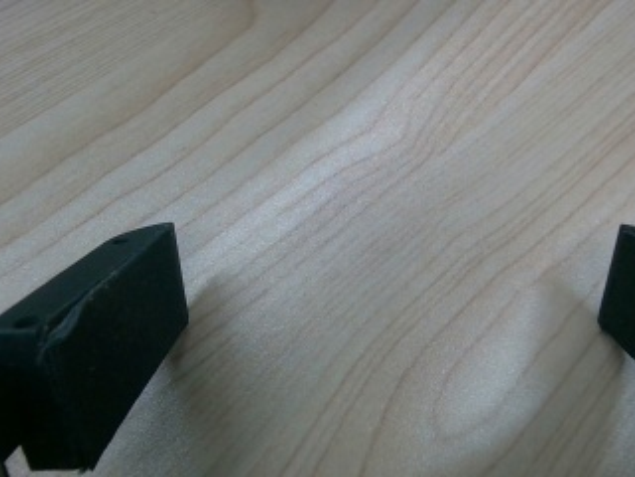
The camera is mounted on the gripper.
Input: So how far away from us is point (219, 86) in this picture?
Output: Maybe 102 mm.
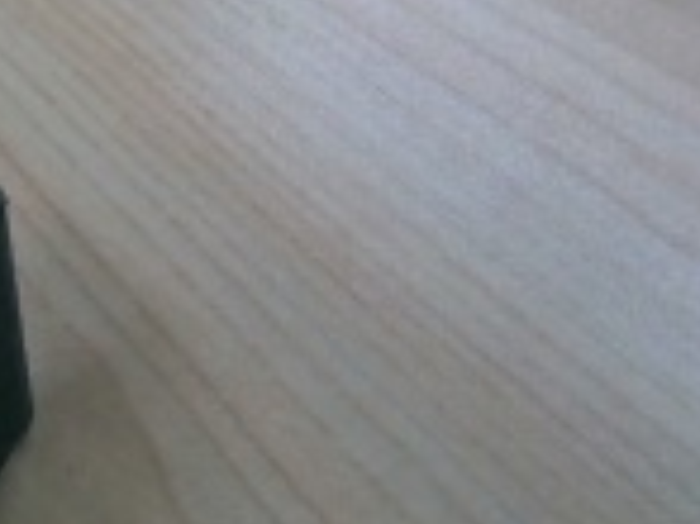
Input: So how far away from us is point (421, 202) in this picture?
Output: Maybe 124 mm.
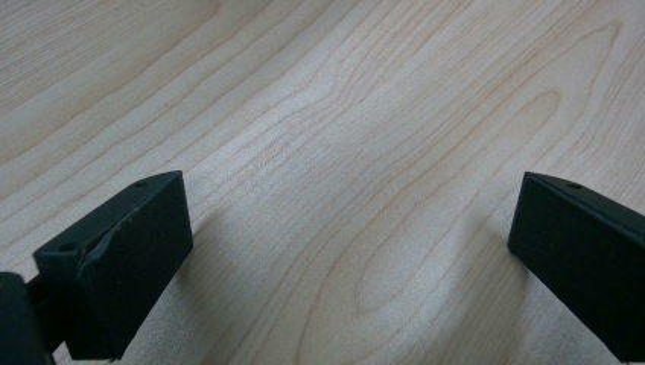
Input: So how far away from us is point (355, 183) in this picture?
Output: Maybe 85 mm.
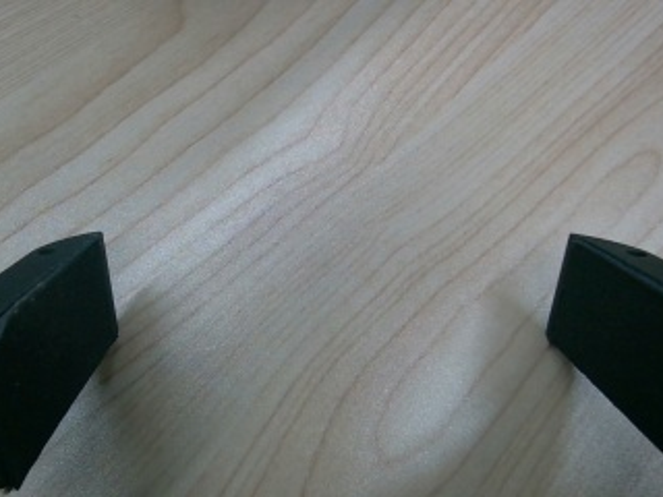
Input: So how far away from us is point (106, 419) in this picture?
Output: Maybe 69 mm.
